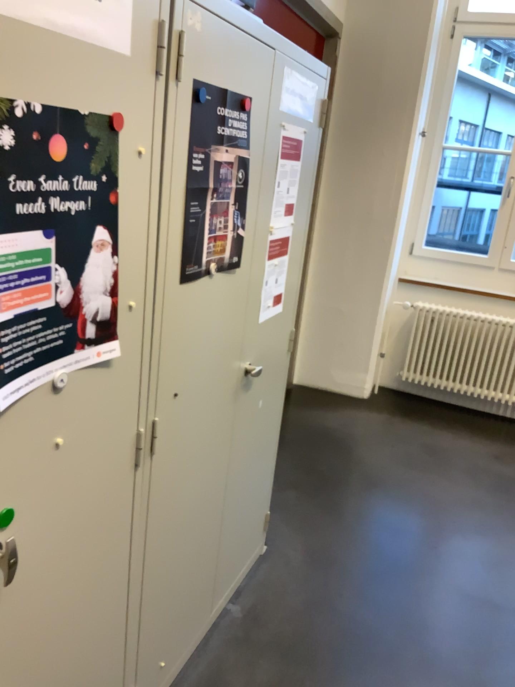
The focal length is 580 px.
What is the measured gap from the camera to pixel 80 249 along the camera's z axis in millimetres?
944

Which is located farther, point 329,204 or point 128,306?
point 329,204

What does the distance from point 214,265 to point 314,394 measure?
2911mm

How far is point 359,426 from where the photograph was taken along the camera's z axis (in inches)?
149

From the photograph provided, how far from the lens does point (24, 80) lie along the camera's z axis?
30.1 inches

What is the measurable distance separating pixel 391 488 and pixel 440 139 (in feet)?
8.36

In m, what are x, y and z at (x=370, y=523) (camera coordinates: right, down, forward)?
(0.54, 0.89, 2.73)

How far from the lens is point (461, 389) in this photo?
4.19 meters

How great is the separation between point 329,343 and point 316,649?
8.19 ft

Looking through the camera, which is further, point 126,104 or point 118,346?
point 118,346

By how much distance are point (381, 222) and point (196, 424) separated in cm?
273

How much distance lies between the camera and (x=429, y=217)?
432 cm

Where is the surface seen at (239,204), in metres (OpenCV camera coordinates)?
(-0.05, -0.35, 1.51)

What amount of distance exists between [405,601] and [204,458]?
45.6 inches

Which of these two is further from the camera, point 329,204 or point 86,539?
point 329,204

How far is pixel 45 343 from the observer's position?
2.99 ft

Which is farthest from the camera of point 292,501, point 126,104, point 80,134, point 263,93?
point 292,501

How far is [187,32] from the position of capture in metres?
1.10

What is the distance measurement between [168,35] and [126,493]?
0.93 meters

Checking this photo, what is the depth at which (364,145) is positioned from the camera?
3824 mm

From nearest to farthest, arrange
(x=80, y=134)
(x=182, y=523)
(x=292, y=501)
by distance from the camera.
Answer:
(x=80, y=134) → (x=182, y=523) → (x=292, y=501)

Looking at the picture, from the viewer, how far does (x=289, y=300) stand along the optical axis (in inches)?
80.7

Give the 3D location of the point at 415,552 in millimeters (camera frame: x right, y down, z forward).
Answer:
(705, 960, 2549)
